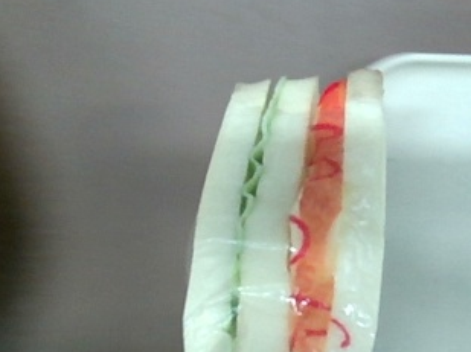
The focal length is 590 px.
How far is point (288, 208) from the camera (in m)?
0.148
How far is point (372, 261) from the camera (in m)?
0.141
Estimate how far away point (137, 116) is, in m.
0.274
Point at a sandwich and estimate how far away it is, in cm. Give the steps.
Position in the image: (285, 278)
Endpoints: (183, 320), (373, 341)
Apparent span = sqrt((373 - 183)^2 + (341 - 320)^2) = 191 px
True span: about 4.4 cm
Distance from the camera = focal length * true span / apparent span = 590 * 4.4 / 191 = 13.6 cm
